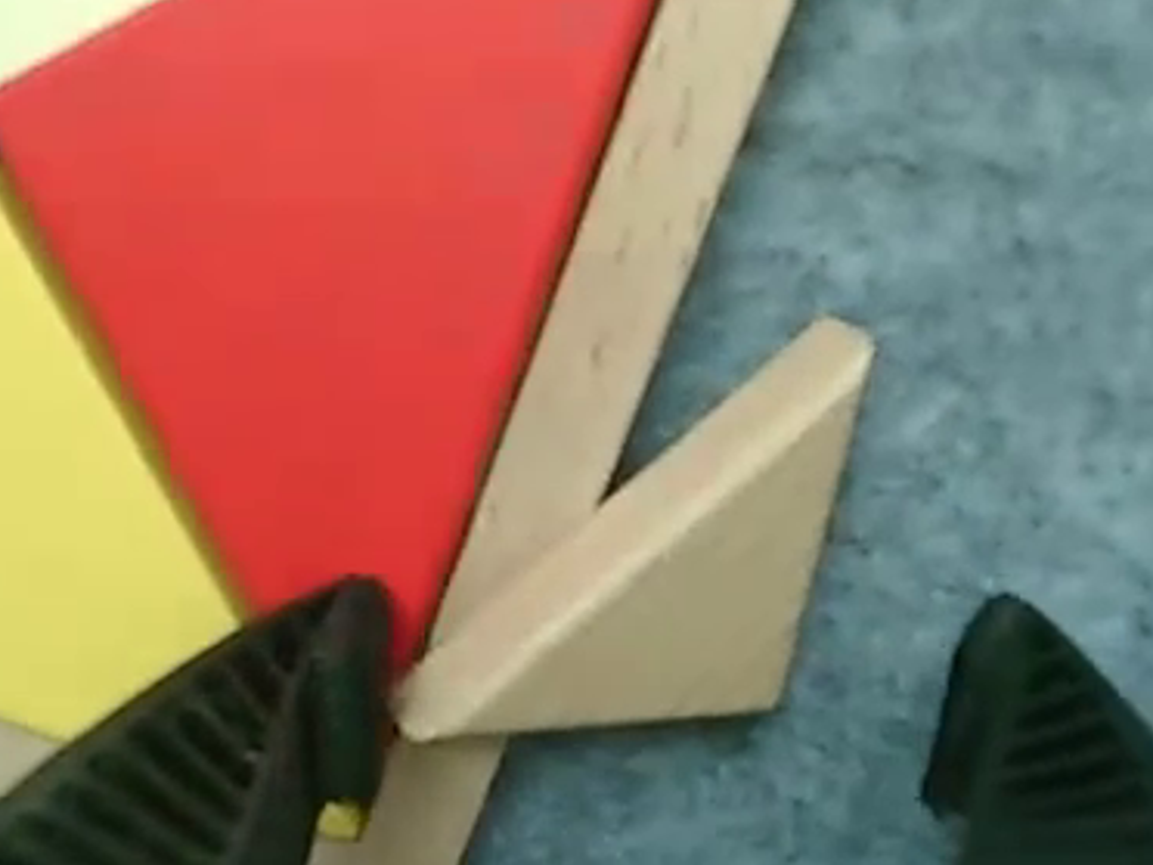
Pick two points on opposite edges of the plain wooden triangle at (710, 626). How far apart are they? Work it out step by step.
Actual size ≈ 2.4 cm
Edge pixels: (605, 499), (773, 702)
Size in the image = sqrt((773 - 605)^2 + (702 - 499)^2) = 264 px
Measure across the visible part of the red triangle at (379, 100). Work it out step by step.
Actual size ≈ 3.8 cm
Edge pixels: (138, 12), (589, 178)
Size in the image = sqrt((589 - 138)^2 + (178 - 12)^2) = 481 px
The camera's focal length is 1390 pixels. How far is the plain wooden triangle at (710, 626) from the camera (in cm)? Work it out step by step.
Distance from the camera = focal length * actual size / size in the image = 1390 * 2.4 / 264 = 12.6 cm
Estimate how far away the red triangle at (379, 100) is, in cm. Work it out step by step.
Distance from the camera = focal length * actual size / size in the image = 1390 * 3.8 / 481 = 11.0 cm
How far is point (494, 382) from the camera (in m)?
0.12
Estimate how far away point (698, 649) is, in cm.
12.0
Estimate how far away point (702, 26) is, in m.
0.11
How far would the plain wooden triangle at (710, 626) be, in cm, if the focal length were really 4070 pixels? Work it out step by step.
Distance from the camera = focal length * actual size / size in the image = 4070 * 2.4 / 264 = 37.0 cm
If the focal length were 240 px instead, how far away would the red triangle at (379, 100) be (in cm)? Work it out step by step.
Distance from the camera = focal length * actual size / size in the image = 240 * 3.8 / 481 = 1.9 cm
